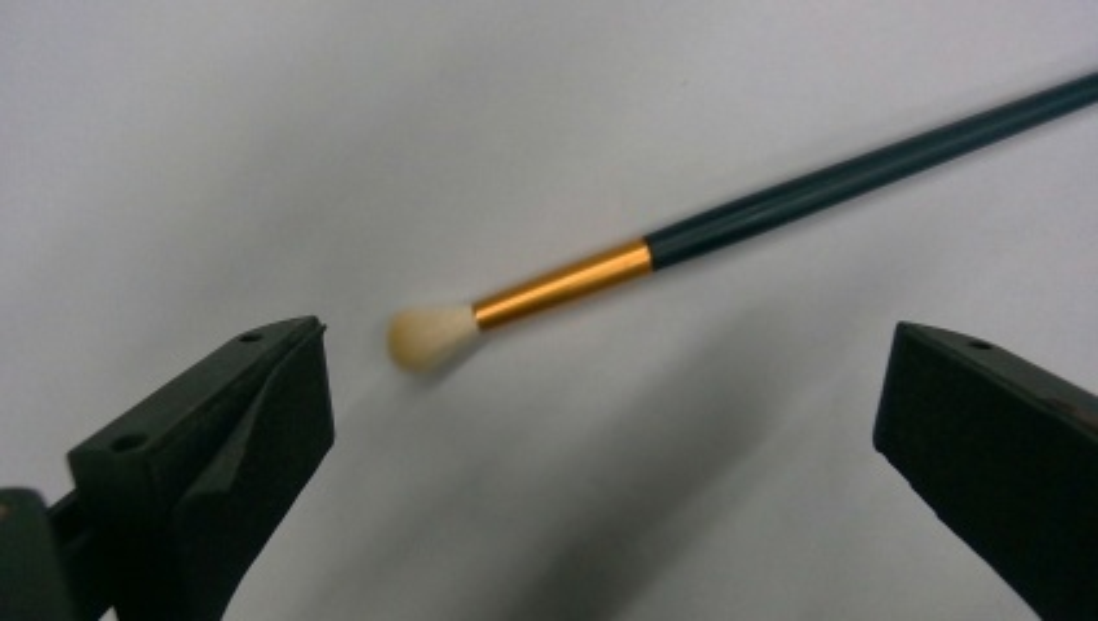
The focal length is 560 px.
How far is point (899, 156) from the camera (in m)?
0.11
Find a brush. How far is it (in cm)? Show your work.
Pixel: (433, 329)
Edge pixels: (389, 349), (1050, 121)
Apparent span = √((1050 - 389)² + (349 - 121)²) = 699 px
Real span ≈ 14.1 cm
Distance = focal length · real span / apparent span = 560 · 14.1 / 699 = 11.3 cm
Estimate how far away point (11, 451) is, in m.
0.12
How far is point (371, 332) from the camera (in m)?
0.12
